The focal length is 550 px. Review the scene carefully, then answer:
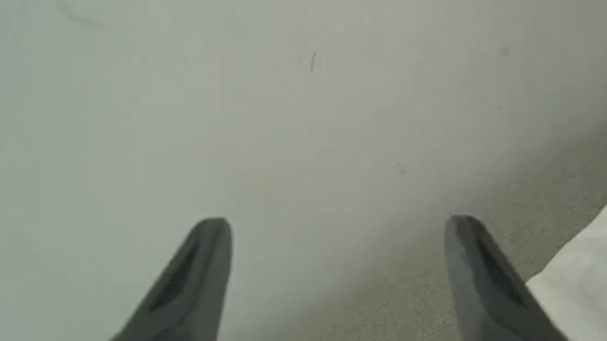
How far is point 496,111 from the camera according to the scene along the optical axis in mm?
465

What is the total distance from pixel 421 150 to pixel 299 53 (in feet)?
0.47

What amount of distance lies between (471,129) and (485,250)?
1.304 feet

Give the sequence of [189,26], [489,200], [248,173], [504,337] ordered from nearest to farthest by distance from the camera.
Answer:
[504,337], [189,26], [248,173], [489,200]

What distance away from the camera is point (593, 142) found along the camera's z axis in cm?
50.9

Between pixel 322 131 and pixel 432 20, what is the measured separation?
4.72 inches

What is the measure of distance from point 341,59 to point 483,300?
34.1 cm

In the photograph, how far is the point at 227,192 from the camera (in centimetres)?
44.0

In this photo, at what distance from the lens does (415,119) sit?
448 millimetres

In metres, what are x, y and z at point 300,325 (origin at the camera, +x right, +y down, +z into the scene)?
(-0.003, 0.148, 0.529)

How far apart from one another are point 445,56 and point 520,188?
162 millimetres

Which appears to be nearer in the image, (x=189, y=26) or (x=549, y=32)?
(x=189, y=26)

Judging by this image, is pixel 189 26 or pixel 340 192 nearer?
pixel 189 26

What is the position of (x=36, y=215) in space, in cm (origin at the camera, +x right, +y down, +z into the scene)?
(-18.9, 3.2, 41.0)

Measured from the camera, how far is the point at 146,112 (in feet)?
1.28

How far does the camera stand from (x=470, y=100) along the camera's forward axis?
0.45 m

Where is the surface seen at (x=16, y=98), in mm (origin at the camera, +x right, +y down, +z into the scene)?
(-183, -46, 366)

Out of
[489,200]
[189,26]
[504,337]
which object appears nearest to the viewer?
[504,337]

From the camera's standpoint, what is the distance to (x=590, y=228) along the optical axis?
1.125 feet

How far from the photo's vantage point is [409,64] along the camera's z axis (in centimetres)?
42.2

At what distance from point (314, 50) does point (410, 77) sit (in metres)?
0.08

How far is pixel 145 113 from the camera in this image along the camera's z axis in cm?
39.2
